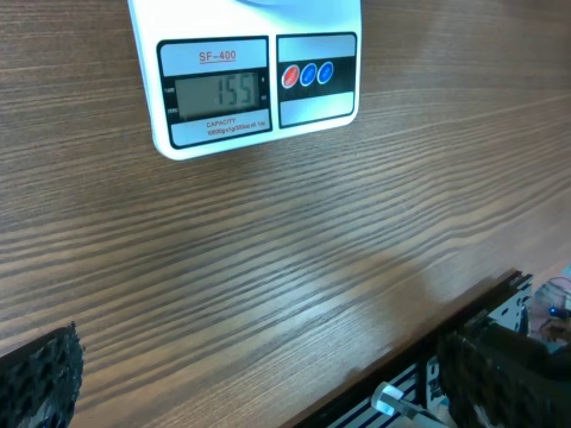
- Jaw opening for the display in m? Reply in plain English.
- Maybe 0.020 m.
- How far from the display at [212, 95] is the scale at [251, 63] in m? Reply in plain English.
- Just about 0.030 m.
